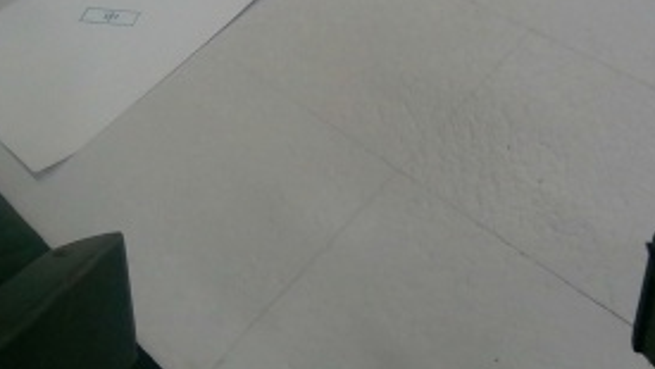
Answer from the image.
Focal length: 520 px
Q: Pick the farther one: pixel (484, 286) or the white paper sheet at (98, 41). Answer in a sentence.
A: Of pixel (484, 286) and the white paper sheet at (98, 41), the more remote from the camera is the white paper sheet at (98, 41).
Q: Kindly provide the distance between pixel (320, 5) and the white paper sheet at (98, 41). Report lengths in cm. A rough figure will do. Answer in a sentence.
A: Going straight from pixel (320, 5) to the white paper sheet at (98, 41) covers 11 cm.
Q: Say the depth of pixel (213, 339). Report lengths in cm. A rough figure will do. Answer in a sentence.
A: The depth of pixel (213, 339) is 17 cm.
Q: Checking: how far is pixel (568, 160) from my camera right now in cm? A rough figure will do. Answer in a sentence.
A: The camera is separated from pixel (568, 160) by 19 cm.
Q: Check whether pixel (320, 5) lies at a greater depth than pixel (179, 274).
A: yep
Q: Pixel (213, 339) and pixel (484, 286): distance in cm? A rough figure will do. Answer in a sentence.
A: The distance from pixel (213, 339) to pixel (484, 286) is 9 cm.
Q: which is nearer, pixel (556, 189) or pixel (132, 127)
Answer in a sentence.
A: Comparing how far pixel (556, 189) and pixel (132, 127) are from the camera, the nearer is pixel (556, 189).
Q: Length of the straight line joining pixel (568, 160) and pixel (179, 274) in cm? A rough figure will do. Answer in a sentence.
A: Pixel (568, 160) and pixel (179, 274) sit about 15 cm from each other.
